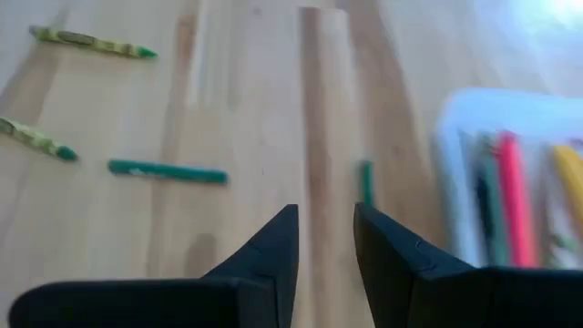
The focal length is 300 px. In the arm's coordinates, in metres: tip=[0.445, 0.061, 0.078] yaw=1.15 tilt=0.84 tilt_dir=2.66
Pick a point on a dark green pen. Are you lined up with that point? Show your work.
Dark green pen: pixel (132, 168)
Where the gripper would land if lowered vertically: (305, 255)
Offset right in the picture ~ -0.110 m
Offset up in the picture ~ 0.050 m
Picture right, in the arm's axes = (cos(yaw), sin(yaw)) = (cos(1.15), sin(1.15)) = (0.408, 0.913)
Picture up, in the arm's axes = (-sin(yaw), cos(yaw)) = (-0.913, 0.408)
Move = offset right * picture right + offset up * picture up = -0.110 * (0.408, 0.913) + 0.050 * (-0.913, 0.408) = (-0.091, -0.080) m
Goal = tip + move = (0.445, 0.061) + (-0.091, -0.080) = (0.354, -0.019) m
Length of the move = sqrt((-0.091)**2 + (-0.080)**2) = 0.121 m
Lined up (within 0.02 m)? 0.121 >= 0.02, so no
